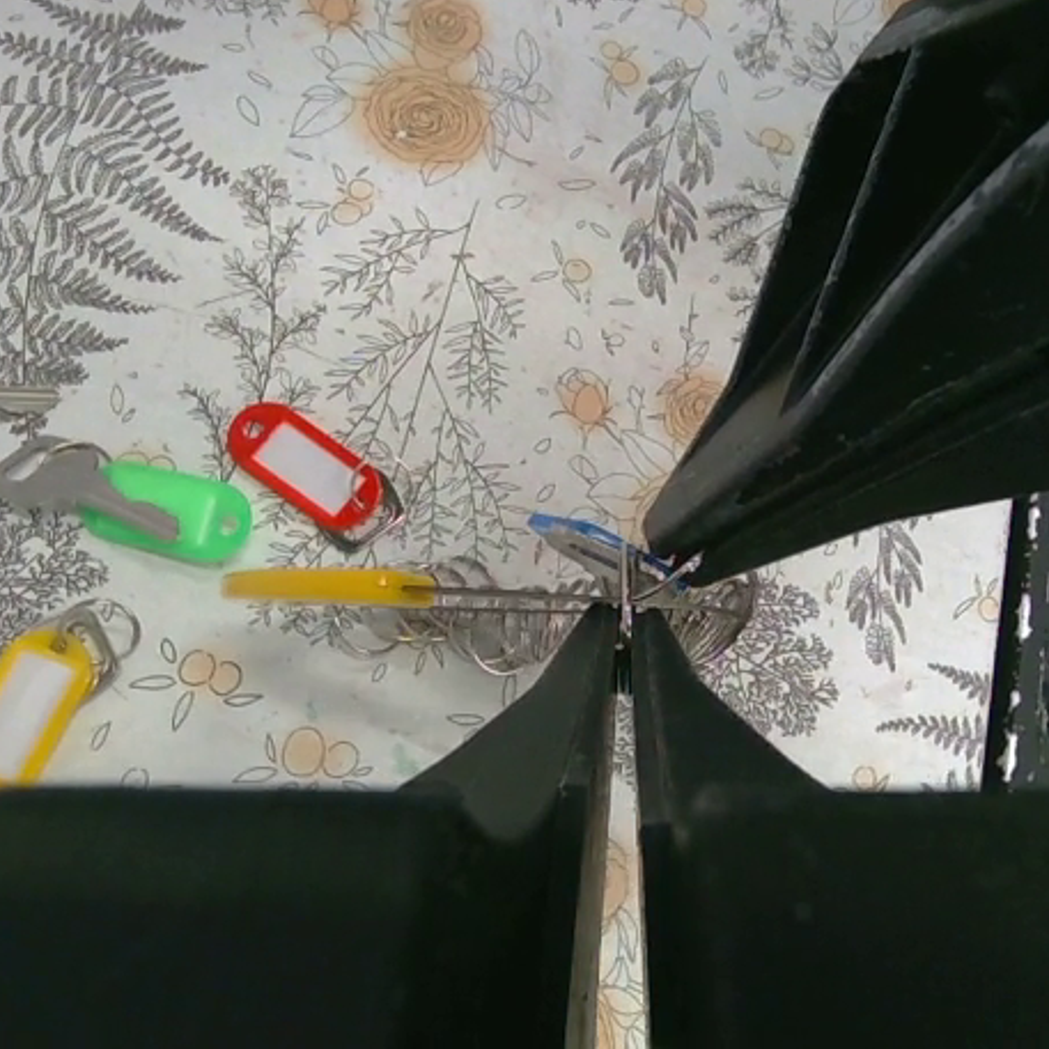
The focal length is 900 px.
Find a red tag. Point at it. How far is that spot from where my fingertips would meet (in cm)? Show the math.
Where the fingertips would meet: at (618, 621), depth ≈ 14.9 cm
Red tag: at (276, 446), depth ≈ 25.6 cm
Ahead = object depth − fingertip depth = 25.6 − 14.9 = 10.7 cm
Right of the fingertips ≈ -10.1 cm
Down from the fingertips ≈ -3.7 cm
Straight-line distance = √(ahead² + right² + down²) = √(10.7² + (-10.1)² + (-3.7)²) = 15.2 cm
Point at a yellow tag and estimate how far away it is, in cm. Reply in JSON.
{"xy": [42, 675], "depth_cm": 22.3}
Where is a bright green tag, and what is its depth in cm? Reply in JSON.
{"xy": [214, 515], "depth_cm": 24.0}
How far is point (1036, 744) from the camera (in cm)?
28.2
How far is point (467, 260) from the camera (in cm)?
29.2
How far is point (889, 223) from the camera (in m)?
0.12
